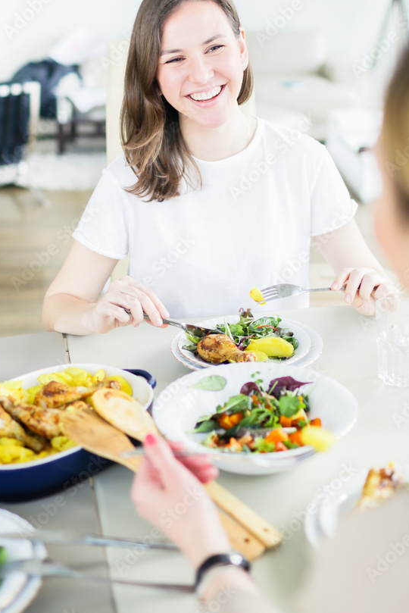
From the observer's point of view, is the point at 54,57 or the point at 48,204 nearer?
the point at 48,204

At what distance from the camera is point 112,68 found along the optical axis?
1.86 meters

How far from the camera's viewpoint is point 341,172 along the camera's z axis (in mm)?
4661

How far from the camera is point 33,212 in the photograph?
461 cm

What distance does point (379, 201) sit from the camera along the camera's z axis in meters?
0.69

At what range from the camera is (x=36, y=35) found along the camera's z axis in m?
6.46

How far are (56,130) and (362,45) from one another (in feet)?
10.4

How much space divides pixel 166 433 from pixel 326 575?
333mm

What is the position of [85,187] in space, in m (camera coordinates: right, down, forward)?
(-0.91, -0.91, 5.13)

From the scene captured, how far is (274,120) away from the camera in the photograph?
15.5 ft

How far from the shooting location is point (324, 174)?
5.33ft

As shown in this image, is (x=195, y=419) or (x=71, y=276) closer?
(x=195, y=419)

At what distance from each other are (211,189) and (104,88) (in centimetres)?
456

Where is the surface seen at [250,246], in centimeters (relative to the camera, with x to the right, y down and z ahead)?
(11, -14, 160)

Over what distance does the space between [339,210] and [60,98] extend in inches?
180

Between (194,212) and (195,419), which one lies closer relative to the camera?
(195,419)

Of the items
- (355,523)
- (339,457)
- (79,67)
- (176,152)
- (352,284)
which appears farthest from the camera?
(79,67)

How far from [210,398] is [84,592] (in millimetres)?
343

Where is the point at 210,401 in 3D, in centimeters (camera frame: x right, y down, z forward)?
(1, 14, 98)

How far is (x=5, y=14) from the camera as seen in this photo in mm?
6346

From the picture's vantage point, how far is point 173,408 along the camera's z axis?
951 mm

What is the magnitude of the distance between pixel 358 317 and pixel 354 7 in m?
6.06

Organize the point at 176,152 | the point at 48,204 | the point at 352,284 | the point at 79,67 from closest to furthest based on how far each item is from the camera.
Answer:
the point at 352,284
the point at 176,152
the point at 48,204
the point at 79,67
